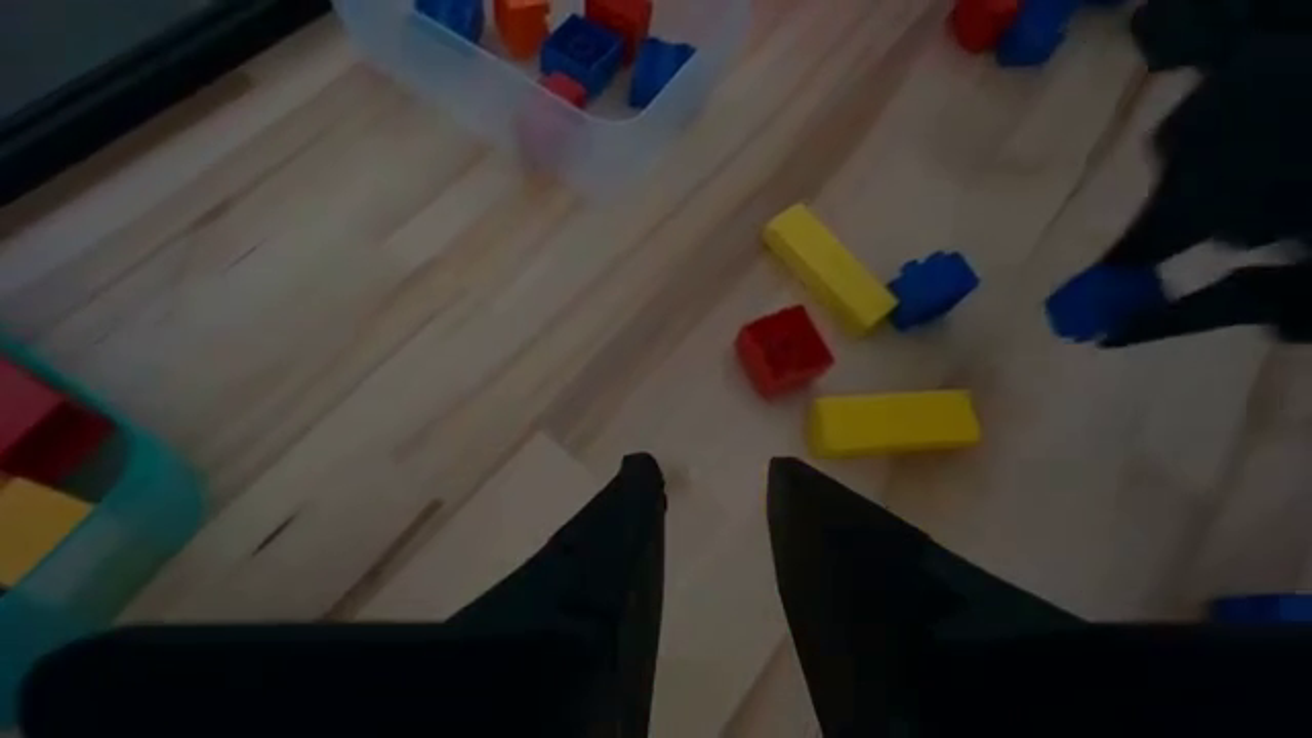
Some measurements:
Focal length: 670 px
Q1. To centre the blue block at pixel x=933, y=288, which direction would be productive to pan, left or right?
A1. Right

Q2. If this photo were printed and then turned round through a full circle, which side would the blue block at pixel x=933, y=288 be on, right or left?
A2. Right

